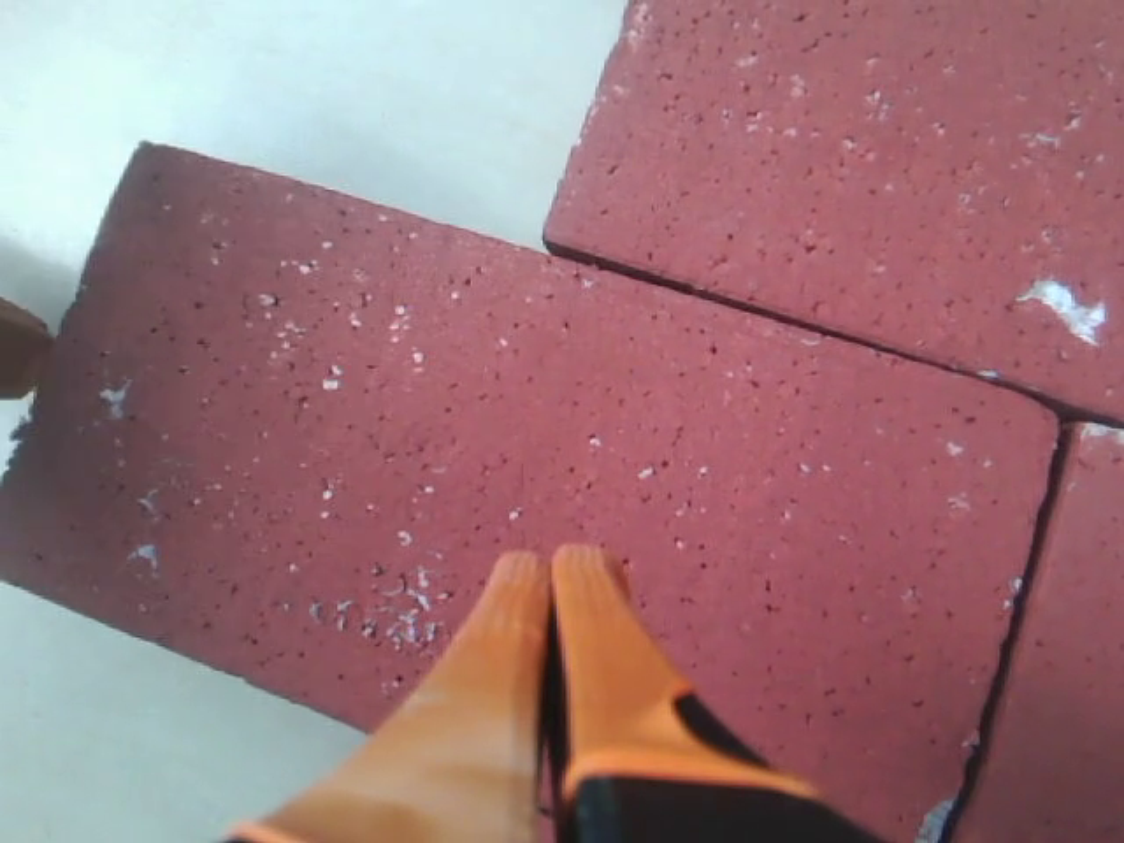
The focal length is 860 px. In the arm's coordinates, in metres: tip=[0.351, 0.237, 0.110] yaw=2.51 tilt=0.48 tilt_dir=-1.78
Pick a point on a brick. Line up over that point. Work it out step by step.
Brick: at (318, 399)
Spot straight below the gripper: (621, 556)
Error right in the image ≈ -0.074 m
Error up in the image ≈ 0.035 m
Image right, in the arm's axes = (cos(yaw), sin(yaw)) = (cos(2.51), sin(2.51)) = (-0.807, 0.590)
Image up, in the arm's axes = (-sin(yaw), cos(yaw)) = (-0.590, -0.807)
Move = error right × image right + error up × image up = -0.074 × (-0.807, 0.590) + 0.035 × (-0.590, -0.807) = (0.039, -0.072) m
New position = tip + move = (0.351, 0.237) + (0.039, -0.072) = (0.390, 0.165) m
Length of the move = √(0.039² + (-0.072)²) = 0.082 m
Lined up before the move (within 0.02 m)? 0.082 ≥ 0.02, so no
